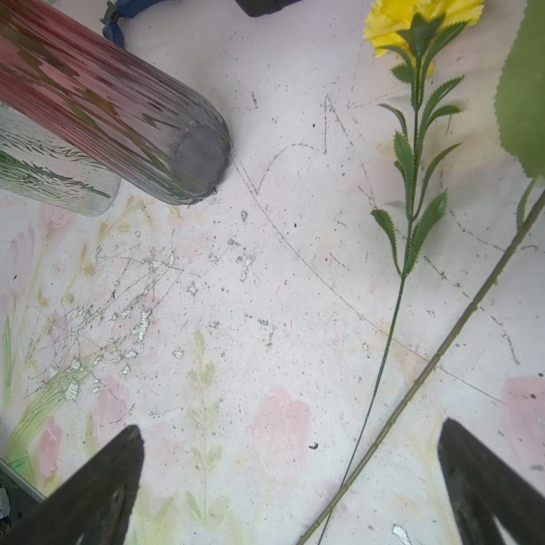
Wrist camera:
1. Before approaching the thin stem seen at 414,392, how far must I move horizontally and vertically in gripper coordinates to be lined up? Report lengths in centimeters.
In the end effector's frame, pointing the fingers straight at the thin stem seen at 414,392 calls for a shift of 8.1 cm right and 6.7 cm down.
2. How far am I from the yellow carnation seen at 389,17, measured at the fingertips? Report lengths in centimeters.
Looks like 23.6 cm.
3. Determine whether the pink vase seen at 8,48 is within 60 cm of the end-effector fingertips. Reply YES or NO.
YES
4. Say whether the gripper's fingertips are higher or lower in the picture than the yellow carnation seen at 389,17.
In the picture, the gripper's fingertips appear lower than the yellow carnation seen at 389,17.
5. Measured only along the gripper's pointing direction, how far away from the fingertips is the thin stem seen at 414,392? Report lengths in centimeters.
Around 8.0 cm to go.
